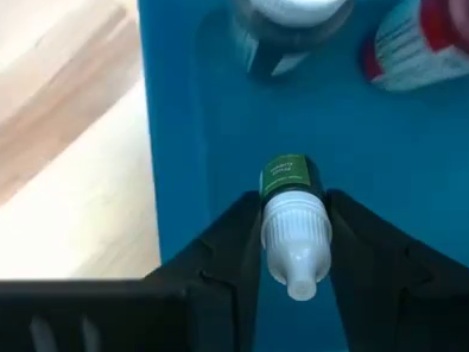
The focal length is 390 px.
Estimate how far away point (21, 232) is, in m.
0.17
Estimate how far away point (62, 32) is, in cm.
17.0
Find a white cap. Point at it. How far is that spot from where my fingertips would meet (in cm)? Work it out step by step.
Where the fingertips would meet: pixel (297, 210), depth ≈ 11.0 cm
White cap: pixel (297, 234), depth ≈ 8.6 cm
Ahead = object depth − fingertip depth = 8.6 − 11.0 = -2.4 cm
Right of the fingertips ≈ -0.2 cm
Down from the fingertips ≈ 0.2 cm
Distance = √(ahead² + right² + down²) = √((-2.4)² + (-0.2)² + 0.2²) = 2.4 cm
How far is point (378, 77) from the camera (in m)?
0.16
